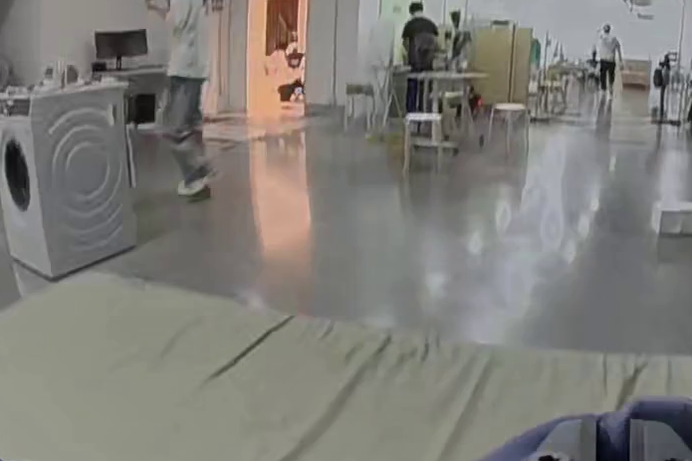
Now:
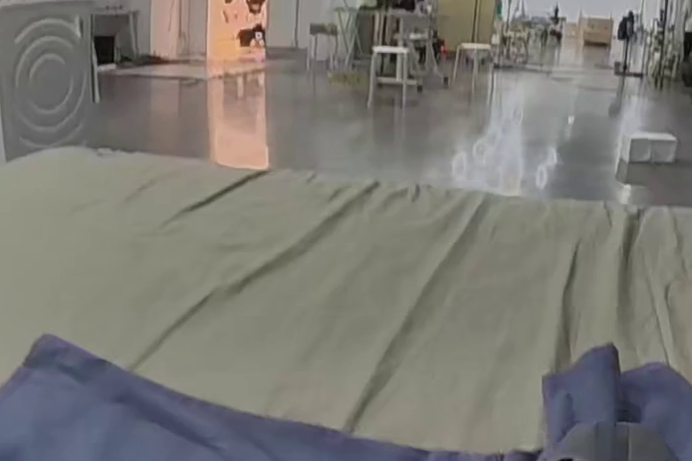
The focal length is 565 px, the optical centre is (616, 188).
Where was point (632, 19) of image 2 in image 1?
[669, 63]
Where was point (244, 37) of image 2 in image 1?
[284, 91]
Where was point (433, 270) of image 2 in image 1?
[433, 460]
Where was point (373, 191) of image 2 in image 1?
[386, 350]
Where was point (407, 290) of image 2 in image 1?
out of view
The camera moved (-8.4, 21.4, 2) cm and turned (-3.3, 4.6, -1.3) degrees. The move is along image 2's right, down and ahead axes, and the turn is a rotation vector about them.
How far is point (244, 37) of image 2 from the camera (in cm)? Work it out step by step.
In image 1: (284, 91)
Lens distortion: too large to triangulate
Depth by eye ≈ 617.4 cm
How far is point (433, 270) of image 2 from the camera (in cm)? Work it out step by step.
In image 1: (433, 460)
Lens distortion: too large to triangulate
Depth by eye ≈ 63.0 cm
